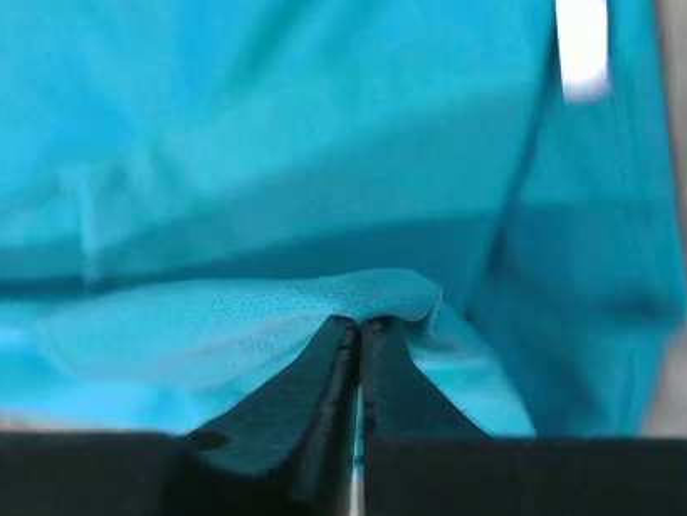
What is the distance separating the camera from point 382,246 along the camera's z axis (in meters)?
0.220

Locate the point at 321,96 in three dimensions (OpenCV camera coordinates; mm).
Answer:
(-7, -52, 212)

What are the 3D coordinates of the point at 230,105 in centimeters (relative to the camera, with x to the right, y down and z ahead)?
(-3.8, -5.2, 22.8)

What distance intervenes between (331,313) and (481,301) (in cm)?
7.8

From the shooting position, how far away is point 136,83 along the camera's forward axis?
0.788 feet

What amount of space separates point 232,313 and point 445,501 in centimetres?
16.3

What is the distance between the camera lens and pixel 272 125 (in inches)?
8.78

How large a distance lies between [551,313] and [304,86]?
107 millimetres

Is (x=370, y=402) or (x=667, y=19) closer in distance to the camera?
(x=370, y=402)

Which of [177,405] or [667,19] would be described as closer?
[667,19]

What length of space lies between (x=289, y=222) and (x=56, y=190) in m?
0.108

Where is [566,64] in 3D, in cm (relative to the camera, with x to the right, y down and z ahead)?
(6.2, -5.3, 17.7)

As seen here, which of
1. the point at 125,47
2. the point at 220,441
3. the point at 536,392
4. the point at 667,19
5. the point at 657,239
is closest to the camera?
the point at 220,441

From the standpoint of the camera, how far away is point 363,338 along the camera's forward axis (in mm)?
126

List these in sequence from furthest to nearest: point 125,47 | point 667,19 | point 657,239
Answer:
1. point 125,47
2. point 657,239
3. point 667,19

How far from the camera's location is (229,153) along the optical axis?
0.234 m

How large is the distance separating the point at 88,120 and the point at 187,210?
5.4 centimetres

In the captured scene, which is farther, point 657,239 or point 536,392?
point 536,392

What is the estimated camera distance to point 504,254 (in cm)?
20.6

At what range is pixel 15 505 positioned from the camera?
3.3 cm

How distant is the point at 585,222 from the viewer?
0.629 feet

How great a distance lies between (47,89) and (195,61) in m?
0.071

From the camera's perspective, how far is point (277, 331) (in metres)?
0.185
